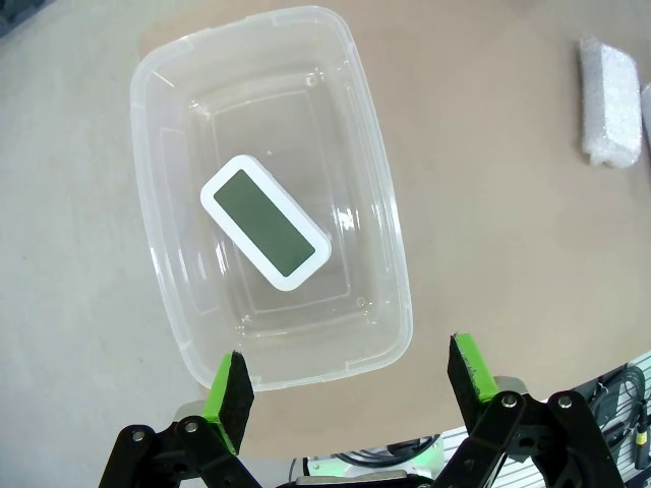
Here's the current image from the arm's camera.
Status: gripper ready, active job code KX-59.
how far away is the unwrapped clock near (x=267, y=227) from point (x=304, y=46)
Best guess: 187 mm.
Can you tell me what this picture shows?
A top-down view of a clear plastic container holding a white device with a dark greenish screen, with two black and green gripper parts at the bottom and bubble-wrapped items off to the right.
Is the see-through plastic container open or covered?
Open, with no lid
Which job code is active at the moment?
KX-59
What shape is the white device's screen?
A rectangle
